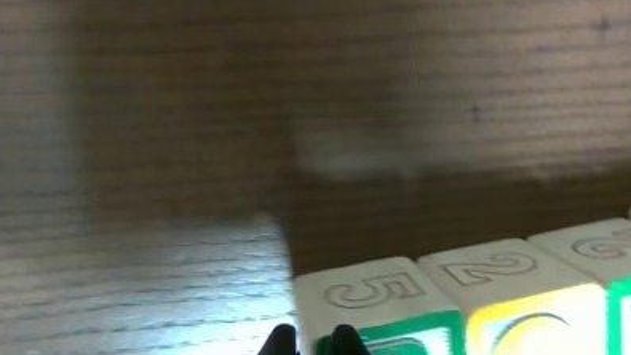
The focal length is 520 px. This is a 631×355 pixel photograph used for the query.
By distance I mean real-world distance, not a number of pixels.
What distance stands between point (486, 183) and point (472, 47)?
3.3 centimetres

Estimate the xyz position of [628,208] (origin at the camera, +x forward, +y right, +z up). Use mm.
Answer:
(138, 83, -8)

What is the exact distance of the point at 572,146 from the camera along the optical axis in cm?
13.2

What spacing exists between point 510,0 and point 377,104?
0.131 feet

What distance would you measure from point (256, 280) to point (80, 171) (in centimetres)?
4.6

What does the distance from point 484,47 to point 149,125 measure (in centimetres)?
7.9

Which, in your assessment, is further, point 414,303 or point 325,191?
point 325,191

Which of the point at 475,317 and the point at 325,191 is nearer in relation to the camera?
the point at 475,317

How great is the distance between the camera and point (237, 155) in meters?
0.12

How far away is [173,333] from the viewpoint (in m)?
0.12

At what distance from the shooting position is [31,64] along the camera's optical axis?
0.11 m

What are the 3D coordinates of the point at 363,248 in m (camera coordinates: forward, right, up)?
(0.127, 0.012, -0.017)

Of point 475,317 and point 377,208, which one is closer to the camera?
point 475,317

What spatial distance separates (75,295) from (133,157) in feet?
0.11

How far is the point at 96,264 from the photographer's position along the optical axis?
11.6cm

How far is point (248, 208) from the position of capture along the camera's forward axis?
120mm

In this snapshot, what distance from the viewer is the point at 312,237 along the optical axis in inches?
4.88

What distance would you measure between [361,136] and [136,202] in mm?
53

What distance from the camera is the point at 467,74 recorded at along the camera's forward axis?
12.3cm

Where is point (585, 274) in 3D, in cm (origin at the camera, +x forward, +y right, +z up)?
(10.8, 5.6, -2.0)

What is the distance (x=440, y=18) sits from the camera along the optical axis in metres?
0.12
